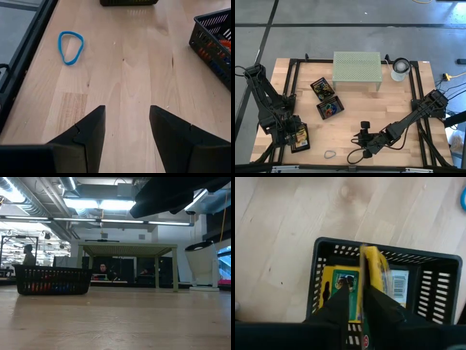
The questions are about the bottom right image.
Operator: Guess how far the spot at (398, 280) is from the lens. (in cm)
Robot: I'd estimate 21.2 cm.
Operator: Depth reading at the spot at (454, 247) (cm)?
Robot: It's 22.9 cm away.
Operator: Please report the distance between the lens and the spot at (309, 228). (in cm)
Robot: It's about 19.8 cm away.
